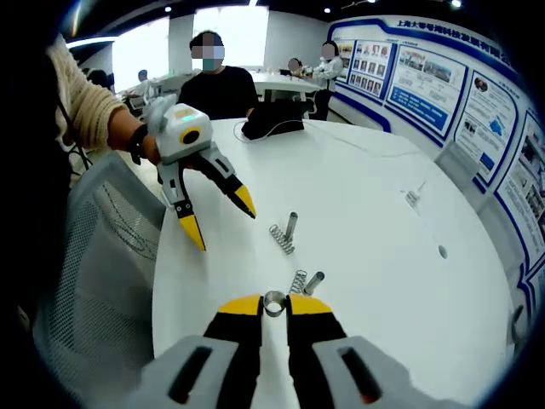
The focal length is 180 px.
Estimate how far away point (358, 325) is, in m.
0.195
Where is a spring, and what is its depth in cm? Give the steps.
Position in the image: (277, 233)
Opposite edges: (271, 225), (291, 252)
Apparent span = sqrt((291 - 271)^2 + (252 - 225)^2) = 34 px
Real span ≈ 5.5 cm
Depth = focal length * real span / apparent span = 180 * 5.5 / 34 = 29.1 cm
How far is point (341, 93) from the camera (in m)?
2.962
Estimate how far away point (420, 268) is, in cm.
25.9
